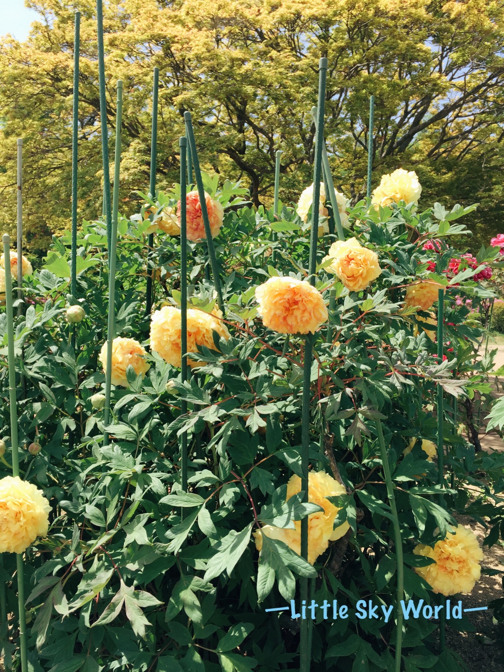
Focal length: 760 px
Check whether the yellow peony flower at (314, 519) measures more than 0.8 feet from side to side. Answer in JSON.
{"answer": false}

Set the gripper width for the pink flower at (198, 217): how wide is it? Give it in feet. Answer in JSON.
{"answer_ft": 0.4}

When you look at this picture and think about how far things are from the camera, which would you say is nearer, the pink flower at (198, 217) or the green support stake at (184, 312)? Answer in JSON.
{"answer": "green support stake"}

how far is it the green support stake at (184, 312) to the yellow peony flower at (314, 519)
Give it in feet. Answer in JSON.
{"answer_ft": 1.7}

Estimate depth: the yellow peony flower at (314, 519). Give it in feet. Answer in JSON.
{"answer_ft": 5.2}

